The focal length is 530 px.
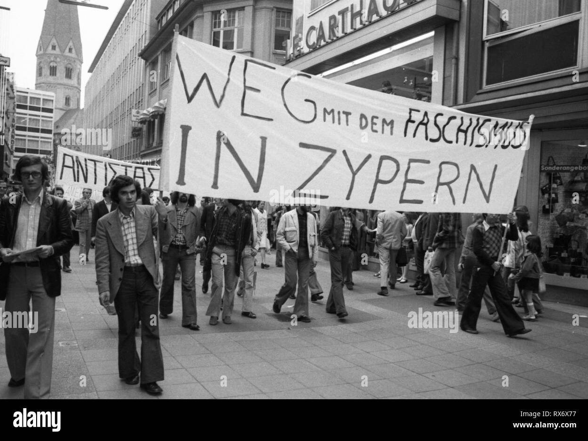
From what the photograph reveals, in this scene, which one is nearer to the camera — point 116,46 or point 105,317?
point 105,317

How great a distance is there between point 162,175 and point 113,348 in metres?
3.39

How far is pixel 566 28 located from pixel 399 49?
486 centimetres

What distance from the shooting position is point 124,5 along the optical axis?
216 ft

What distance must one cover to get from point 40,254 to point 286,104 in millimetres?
2428

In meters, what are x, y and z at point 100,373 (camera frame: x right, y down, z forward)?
(-1.97, 1.55, 5.40)

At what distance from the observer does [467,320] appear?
26.4ft

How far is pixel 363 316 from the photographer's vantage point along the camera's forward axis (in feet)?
29.9

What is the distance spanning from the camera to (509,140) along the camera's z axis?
593 centimetres

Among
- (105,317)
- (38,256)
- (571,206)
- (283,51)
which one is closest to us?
(38,256)

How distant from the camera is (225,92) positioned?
13.5 feet

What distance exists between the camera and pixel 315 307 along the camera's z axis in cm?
984

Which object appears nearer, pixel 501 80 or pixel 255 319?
pixel 255 319

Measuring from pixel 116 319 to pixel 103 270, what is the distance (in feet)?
10.8

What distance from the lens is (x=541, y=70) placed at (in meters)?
10.8

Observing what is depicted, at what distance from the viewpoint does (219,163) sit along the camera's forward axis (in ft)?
13.2

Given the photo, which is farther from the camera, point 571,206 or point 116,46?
point 116,46

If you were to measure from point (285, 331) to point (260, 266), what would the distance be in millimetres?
8521

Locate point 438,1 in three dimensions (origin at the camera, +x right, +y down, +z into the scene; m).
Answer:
(3.33, -5.08, 12.28)

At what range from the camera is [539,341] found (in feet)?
25.1

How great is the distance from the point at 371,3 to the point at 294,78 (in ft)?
36.8

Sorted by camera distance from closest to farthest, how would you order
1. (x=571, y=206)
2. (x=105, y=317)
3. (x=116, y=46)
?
1. (x=105, y=317)
2. (x=571, y=206)
3. (x=116, y=46)
